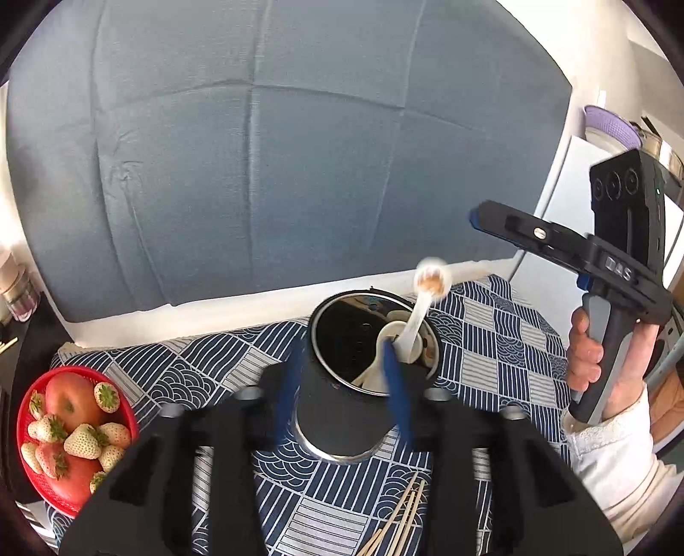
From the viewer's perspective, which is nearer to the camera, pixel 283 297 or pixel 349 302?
pixel 349 302

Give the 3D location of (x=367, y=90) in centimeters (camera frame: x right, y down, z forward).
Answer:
(3.4, -24.0, 27.2)

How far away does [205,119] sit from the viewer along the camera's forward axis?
0.733ft

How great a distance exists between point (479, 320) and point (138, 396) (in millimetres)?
578

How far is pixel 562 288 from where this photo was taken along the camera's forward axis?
2.064 ft

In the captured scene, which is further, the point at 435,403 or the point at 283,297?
the point at 283,297

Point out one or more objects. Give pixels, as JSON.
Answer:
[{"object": "red-orange apple", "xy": [70, 400]}]

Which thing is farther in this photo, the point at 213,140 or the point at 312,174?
the point at 312,174

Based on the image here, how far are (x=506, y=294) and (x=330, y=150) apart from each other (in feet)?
1.754

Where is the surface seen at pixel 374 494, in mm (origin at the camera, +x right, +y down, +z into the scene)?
(37, 233, 211)

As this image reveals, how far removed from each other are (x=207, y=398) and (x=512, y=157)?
0.706 meters

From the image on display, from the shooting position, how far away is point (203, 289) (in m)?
0.368

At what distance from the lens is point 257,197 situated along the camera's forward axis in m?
0.313

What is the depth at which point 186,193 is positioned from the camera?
0.877ft

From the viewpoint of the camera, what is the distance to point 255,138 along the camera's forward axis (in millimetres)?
263

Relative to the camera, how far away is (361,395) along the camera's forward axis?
0.498 ft

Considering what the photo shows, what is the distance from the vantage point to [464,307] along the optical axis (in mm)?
483

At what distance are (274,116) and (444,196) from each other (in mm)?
329
